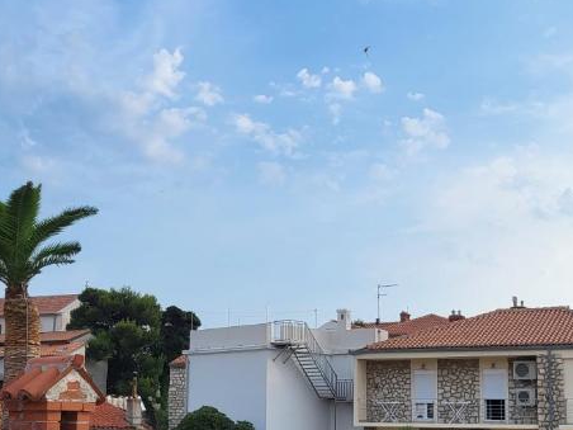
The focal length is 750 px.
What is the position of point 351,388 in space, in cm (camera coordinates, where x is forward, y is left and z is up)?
(3154, -280, -749)

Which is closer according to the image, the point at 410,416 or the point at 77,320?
the point at 410,416

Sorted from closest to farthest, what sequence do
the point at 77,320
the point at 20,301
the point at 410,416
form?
the point at 20,301 → the point at 410,416 → the point at 77,320

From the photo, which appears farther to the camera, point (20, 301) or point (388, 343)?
point (388, 343)

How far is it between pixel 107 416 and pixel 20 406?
94.7 feet

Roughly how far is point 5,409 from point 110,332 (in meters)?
45.6

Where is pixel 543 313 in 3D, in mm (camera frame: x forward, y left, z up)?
(27319, -9450, -3695)

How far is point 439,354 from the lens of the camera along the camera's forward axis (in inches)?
1025

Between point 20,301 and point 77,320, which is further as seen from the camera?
point 77,320

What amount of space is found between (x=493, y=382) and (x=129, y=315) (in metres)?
32.3

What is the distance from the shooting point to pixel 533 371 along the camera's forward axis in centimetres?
2458

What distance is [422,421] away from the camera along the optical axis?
25.9 meters

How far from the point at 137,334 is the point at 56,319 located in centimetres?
1197

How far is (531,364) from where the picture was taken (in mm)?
24680

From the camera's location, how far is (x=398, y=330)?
1535 inches

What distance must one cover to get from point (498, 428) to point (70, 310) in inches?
1650

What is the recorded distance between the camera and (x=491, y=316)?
2816cm

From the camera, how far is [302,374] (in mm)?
30762

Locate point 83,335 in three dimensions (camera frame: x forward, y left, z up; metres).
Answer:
(47.36, 12.93, -7.76)

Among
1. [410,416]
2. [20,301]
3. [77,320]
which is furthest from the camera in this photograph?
[77,320]

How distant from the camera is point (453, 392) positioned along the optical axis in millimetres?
25842

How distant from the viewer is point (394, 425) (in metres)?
26.4

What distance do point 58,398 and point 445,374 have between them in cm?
2306
